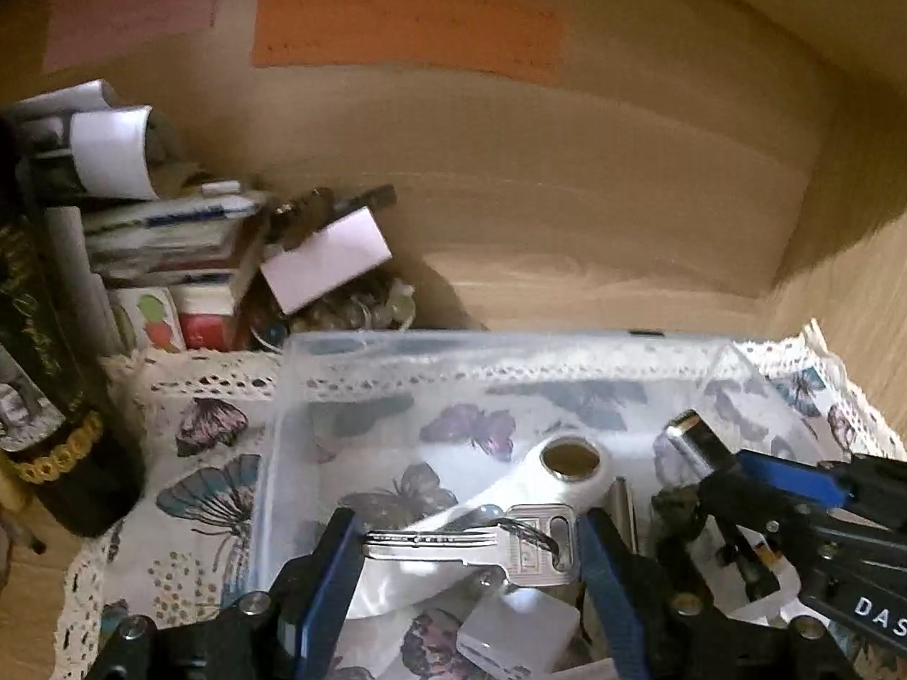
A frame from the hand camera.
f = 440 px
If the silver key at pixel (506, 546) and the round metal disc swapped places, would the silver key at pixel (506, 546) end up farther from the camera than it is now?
yes

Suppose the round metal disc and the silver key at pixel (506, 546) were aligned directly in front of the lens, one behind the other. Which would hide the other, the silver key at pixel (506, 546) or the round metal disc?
the silver key

